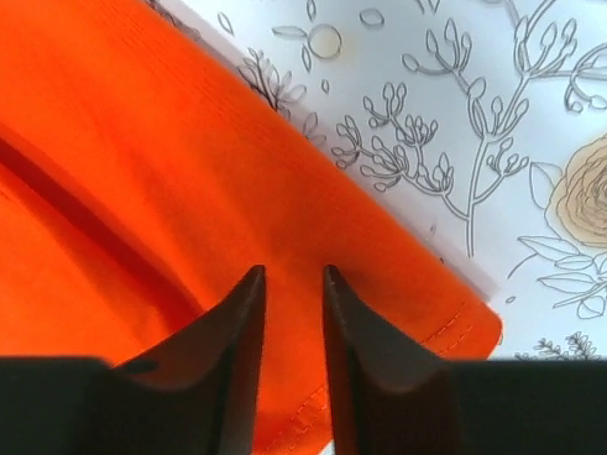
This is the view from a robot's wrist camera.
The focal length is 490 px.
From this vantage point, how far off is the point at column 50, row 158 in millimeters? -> 154 millimetres
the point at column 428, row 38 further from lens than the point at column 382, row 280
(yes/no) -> no
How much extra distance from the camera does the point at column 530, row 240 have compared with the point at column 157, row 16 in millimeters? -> 22 millimetres
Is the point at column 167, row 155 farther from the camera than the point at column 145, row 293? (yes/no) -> no
